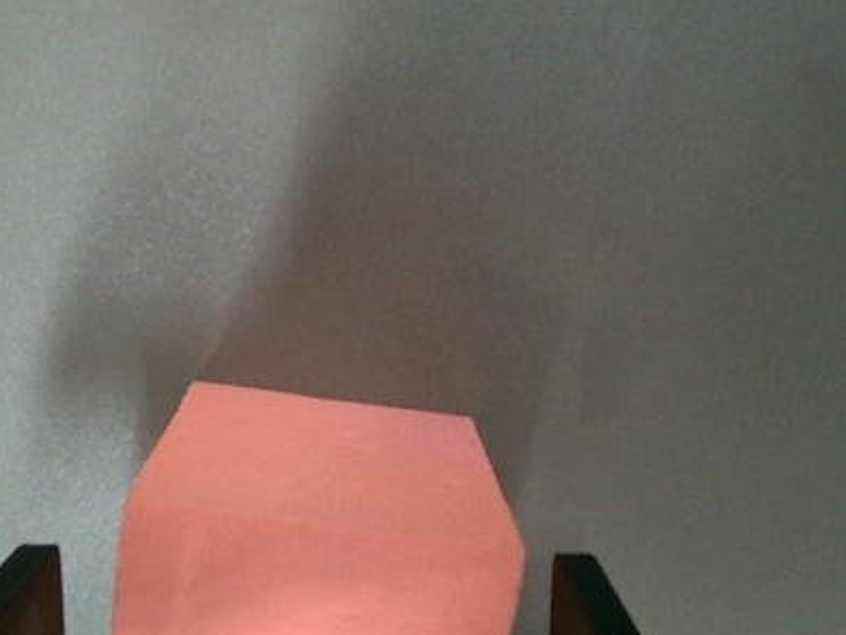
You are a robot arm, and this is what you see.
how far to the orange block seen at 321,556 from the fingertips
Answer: About 1.7 inches.
